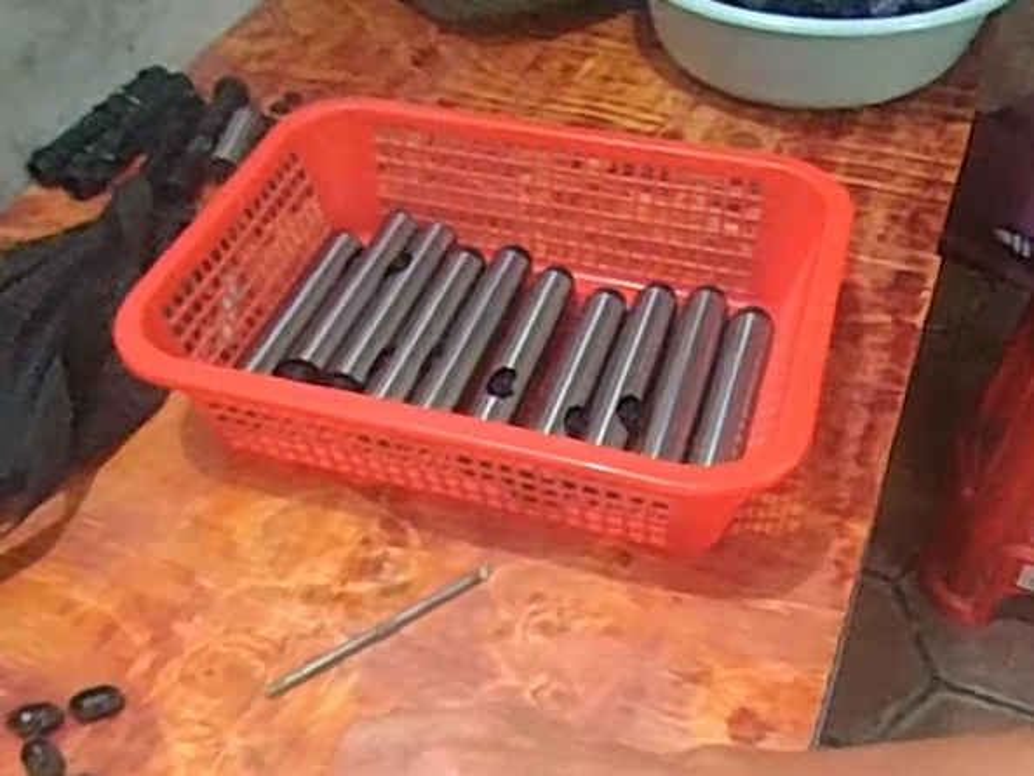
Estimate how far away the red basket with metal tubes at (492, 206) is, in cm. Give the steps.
Edges: (123, 303), (815, 430)
Physical size ≈ 38.1 cm
Size in the image = √((815 - 123)² + (430 - 303)²) = 704 px
Focal length ≈ 1100 px
Depth = focal length × physical size / size in the image = 1100 × 38.1 / 704 = 59.5 cm
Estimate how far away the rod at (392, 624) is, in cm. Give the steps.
Edges: (265, 693), (491, 569)
Physical size ≈ 12.0 cm
Size in the image = √((491 - 265)² + (693 - 569)²) = 258 px
Depth = focal length × physical size / size in the image = 1100 × 12.0 / 258 = 51.2 cm
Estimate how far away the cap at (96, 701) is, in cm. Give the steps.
Edges: (68, 712), (124, 695)
Physical size ≈ 2.6 cm
Size in the image = √((124 - 68)² + (712 - 695)²) = 59 px
Depth = focal length × physical size / size in the image = 1100 × 2.6 / 59 = 48.5 cm
